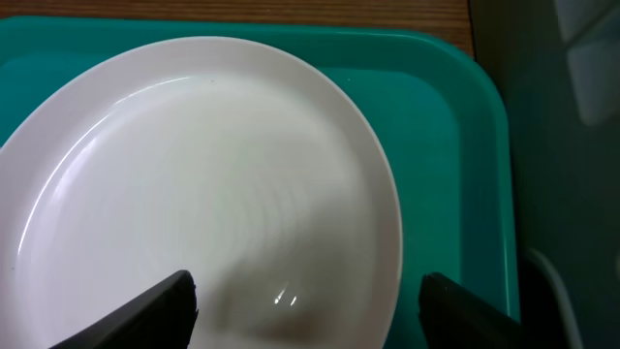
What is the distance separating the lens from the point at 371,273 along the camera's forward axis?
0.122m

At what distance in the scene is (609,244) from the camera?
0.086m

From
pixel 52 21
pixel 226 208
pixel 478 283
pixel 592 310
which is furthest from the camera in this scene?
pixel 52 21

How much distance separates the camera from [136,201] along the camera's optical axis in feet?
0.491

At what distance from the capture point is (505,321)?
0.207ft

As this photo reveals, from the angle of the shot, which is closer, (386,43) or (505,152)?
(505,152)

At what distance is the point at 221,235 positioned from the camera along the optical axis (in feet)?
0.464

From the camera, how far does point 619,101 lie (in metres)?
0.086

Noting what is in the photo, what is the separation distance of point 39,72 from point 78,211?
0.099m

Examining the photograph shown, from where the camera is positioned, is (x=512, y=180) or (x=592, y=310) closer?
(x=592, y=310)

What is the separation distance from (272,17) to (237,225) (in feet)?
0.408

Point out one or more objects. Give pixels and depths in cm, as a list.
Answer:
- plate [194,194]: 14.9 cm

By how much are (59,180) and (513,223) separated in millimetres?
207

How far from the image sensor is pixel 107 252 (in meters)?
0.143

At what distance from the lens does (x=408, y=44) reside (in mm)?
154

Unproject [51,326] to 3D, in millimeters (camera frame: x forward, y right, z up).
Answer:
(134, -110, -66)

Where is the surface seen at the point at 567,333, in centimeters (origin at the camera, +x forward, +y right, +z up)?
(9.7, 8.1, -5.0)

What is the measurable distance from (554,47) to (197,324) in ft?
0.562
